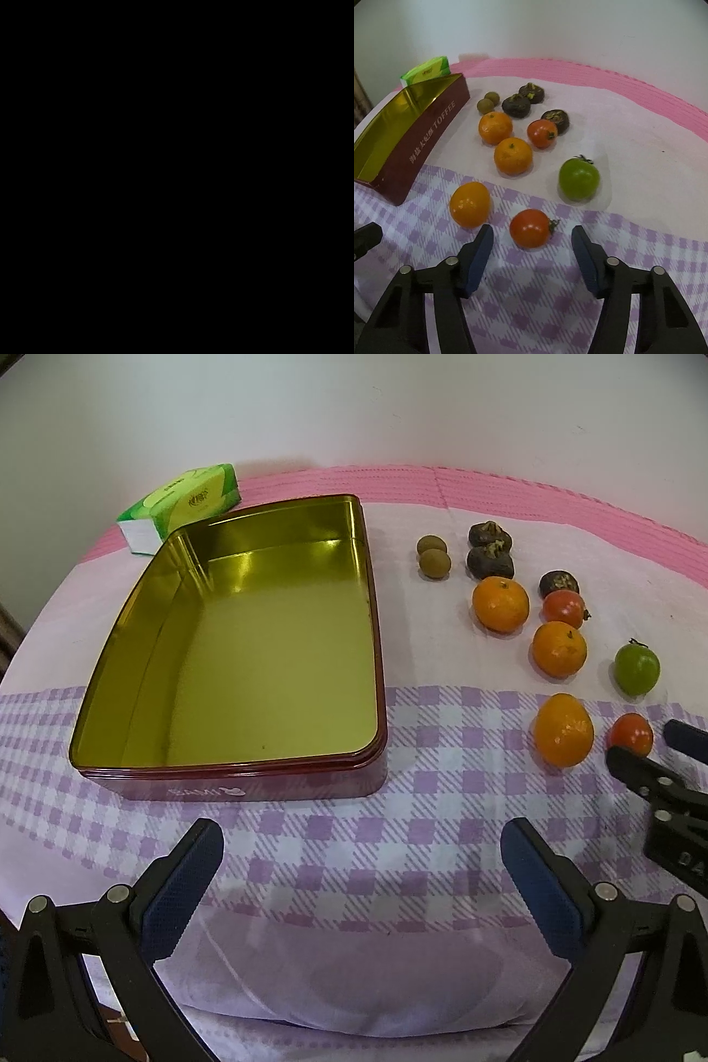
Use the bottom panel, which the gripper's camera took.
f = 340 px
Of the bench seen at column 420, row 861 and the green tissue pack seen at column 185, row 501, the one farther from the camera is the green tissue pack.
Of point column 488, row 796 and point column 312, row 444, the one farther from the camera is point column 312, row 444.
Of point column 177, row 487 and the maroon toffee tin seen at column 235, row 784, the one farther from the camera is point column 177, row 487.
